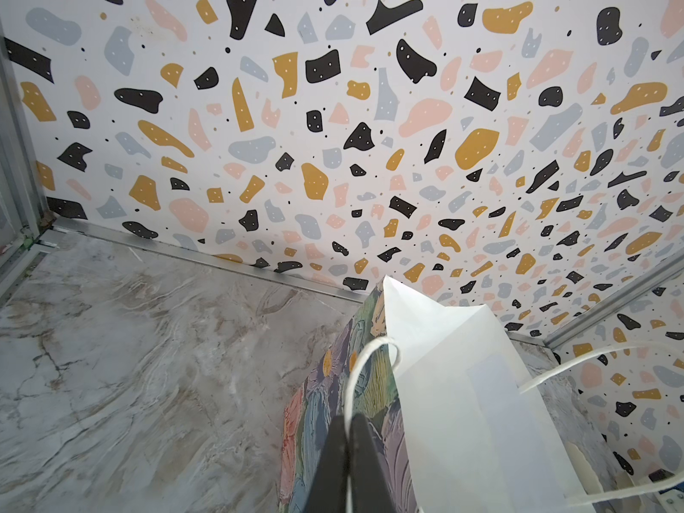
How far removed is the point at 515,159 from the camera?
466mm

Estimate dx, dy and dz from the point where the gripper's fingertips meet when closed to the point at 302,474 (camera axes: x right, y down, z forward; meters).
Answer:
(-0.035, 0.118, 0.145)

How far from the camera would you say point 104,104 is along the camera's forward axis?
0.358m

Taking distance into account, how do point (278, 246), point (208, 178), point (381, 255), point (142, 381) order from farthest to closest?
point (381, 255), point (278, 246), point (208, 178), point (142, 381)

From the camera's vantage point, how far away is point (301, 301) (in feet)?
1.717

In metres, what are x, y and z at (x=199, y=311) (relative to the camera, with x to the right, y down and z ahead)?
(-0.211, 0.077, 0.427)

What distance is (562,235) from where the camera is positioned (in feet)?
1.919

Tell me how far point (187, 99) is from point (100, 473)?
1.283 feet

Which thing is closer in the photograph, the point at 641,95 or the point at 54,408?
the point at 54,408

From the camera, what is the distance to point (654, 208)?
1.842 ft

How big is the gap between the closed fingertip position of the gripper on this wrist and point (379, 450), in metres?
0.063

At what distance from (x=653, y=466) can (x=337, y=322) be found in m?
0.778

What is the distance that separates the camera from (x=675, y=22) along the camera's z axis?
36.8 cm

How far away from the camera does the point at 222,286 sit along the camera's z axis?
472 mm

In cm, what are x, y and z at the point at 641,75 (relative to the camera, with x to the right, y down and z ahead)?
(41.6, -23.4, 40.3)

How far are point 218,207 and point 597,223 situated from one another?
28.43 inches

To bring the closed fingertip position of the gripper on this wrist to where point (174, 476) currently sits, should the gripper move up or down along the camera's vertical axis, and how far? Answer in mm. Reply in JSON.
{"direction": "down", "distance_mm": 161}

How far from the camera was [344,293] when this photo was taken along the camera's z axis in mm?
596

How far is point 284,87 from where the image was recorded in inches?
14.40

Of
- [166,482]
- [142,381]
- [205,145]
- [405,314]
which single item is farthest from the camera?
[205,145]

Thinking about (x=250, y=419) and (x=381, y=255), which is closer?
(x=250, y=419)

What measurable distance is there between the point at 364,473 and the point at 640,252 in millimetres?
889

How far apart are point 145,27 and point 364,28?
233mm

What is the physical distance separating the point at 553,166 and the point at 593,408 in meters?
0.646

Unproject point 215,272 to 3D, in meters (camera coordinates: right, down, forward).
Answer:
(-0.212, 0.027, 0.484)

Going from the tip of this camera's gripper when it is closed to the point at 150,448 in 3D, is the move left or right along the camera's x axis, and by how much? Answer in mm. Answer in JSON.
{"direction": "left", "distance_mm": 205}
